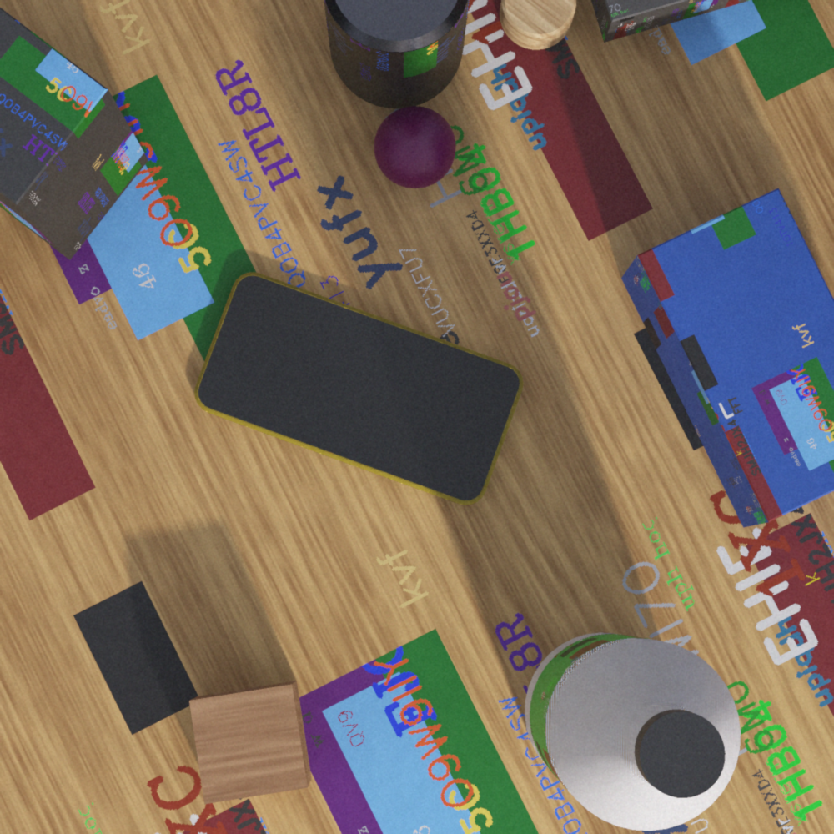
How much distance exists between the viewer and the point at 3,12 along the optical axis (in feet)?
3.10

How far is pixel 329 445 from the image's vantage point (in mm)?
1076

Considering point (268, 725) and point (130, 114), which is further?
point (130, 114)

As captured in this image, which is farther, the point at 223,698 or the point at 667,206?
the point at 667,206

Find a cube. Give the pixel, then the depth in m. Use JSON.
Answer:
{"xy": [250, 742], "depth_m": 1.024}

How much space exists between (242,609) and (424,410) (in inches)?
5.15

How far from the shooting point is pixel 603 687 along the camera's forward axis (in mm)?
867

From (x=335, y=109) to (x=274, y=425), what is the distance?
0.526ft

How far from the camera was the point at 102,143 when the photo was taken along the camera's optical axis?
0.99m

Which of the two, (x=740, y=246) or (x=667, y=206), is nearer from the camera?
(x=740, y=246)

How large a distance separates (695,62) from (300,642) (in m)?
0.35

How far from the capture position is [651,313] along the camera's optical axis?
3.452 feet

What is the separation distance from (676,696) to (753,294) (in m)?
0.24

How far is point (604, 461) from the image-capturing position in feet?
3.56

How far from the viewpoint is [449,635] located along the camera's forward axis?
1077 millimetres

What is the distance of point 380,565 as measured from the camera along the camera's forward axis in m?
1.08

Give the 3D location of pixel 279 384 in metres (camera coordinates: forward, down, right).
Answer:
(1.078, -0.016, -0.067)

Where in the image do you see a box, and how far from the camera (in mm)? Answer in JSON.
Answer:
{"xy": [747, 351], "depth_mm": 1013}

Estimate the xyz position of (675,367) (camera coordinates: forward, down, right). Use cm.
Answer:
(105.7, -2.4, 12.3)
